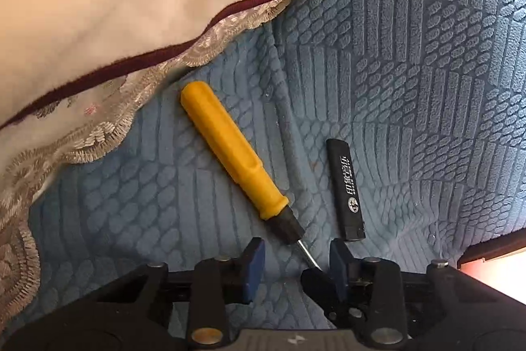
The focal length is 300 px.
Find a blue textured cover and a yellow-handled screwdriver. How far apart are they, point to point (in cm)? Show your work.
Blue textured cover: at (459, 52), depth ≈ 20.5 cm
Yellow-handled screwdriver: at (202, 105), depth ≈ 16.4 cm
Difference across the image ≈ 19.4 cm
Depth difference = 20.5 − 16.4 = 4.1 cm
Straight-line distance = √(difference across the image² + depth difference²) = √(19.4² + 4.1²) = 19.8 cm
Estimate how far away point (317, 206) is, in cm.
21.5
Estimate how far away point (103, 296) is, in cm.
6.9
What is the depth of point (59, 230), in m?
0.104
